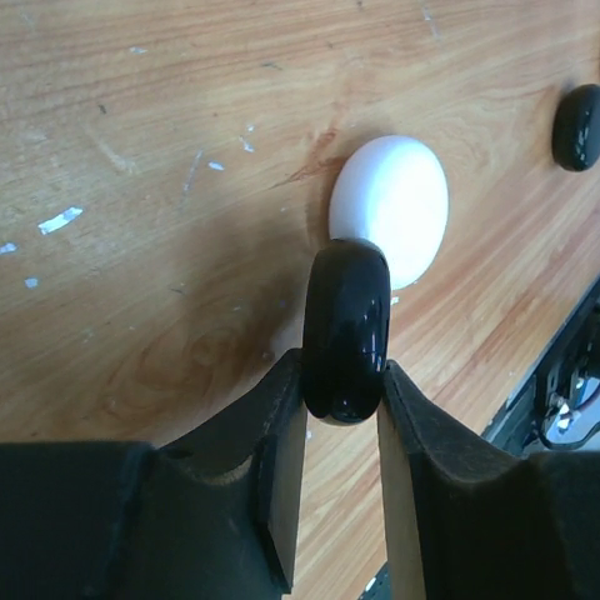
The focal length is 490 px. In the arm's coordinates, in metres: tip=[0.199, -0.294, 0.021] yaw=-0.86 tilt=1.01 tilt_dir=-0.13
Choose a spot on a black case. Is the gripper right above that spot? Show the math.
Black case: pixel (346, 320)
Going straight down, the gripper lands at: (303, 352)
Offset right in the picture ≈ -0.025 m (measured in the arm's xy plane; from this camera angle, the point appears right of the landing spot)
Offset up in the picture ≈ 0.026 m
Picture right, in the arm's axes = (cos(yaw), sin(yaw)) = (cos(-0.86), sin(-0.86)) = (0.652, -0.758)
Picture up, in the arm's axes = (-sin(yaw), cos(yaw)) = (0.758, 0.652)
Move = offset right · picture right + offset up · picture up = -0.025 · (0.652, -0.758) + 0.026 · (0.758, 0.652) = (0.003, 0.036) m
Goal = tip + move = (0.199, -0.294) + (0.003, 0.036) = (0.202, -0.258) m
Distance to move = √(0.003² + 0.036²) = 0.036 m
Lined up (within 0.02 m)? 0.036 ≥ 0.02, so no
